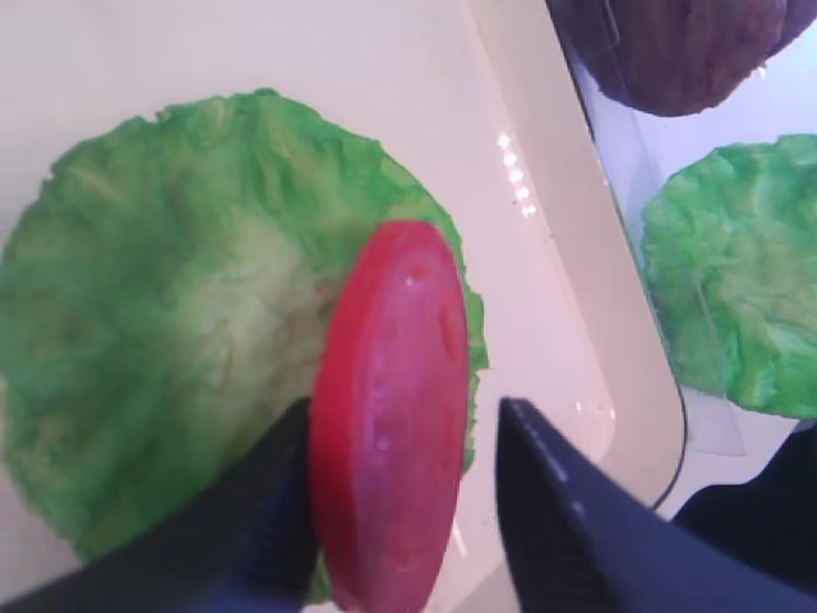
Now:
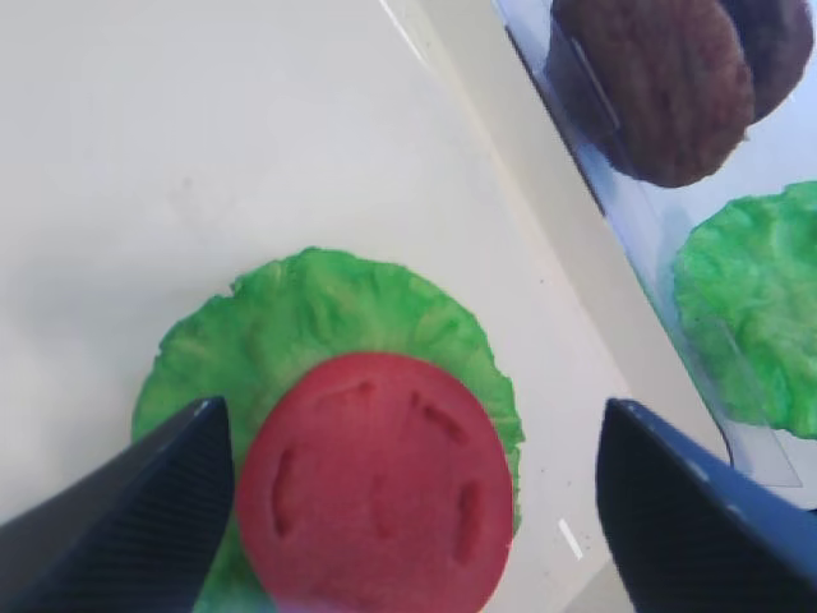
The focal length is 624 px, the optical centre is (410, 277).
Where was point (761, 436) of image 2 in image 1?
[712, 400]
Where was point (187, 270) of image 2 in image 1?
[98, 97]
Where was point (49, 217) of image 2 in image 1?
out of view
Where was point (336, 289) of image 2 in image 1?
[293, 151]
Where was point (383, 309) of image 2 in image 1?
[347, 187]
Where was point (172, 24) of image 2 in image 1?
out of view
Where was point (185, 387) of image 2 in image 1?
[82, 232]
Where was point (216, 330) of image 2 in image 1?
[132, 166]
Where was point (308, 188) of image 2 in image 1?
[266, 32]
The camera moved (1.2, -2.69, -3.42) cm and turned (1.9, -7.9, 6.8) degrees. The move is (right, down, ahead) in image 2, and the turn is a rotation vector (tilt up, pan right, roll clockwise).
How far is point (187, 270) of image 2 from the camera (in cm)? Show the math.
In image 1: (98, 97)
Lens distortion: small
Without the rotation = (98, 97) rotated by (-1.9, 7.9, -6.8) degrees = (185, 160)
Shift in y = 160 - 270 = -110 px
Pixels from centre = 160 - 277 = -117 px
Depth = (focal length × move down - pixels from centre × move ahead) / shift = (624 × (-2.69) - (-117) × (-3.42)) / (-110) = (-1678.56 - 400.14) / (-110) = -2078.7 / (-110) = 18.9 cm
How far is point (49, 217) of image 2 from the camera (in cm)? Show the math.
In image 1: out of view, so can't triangulate
Estimated depth ≈ 17.8 cm
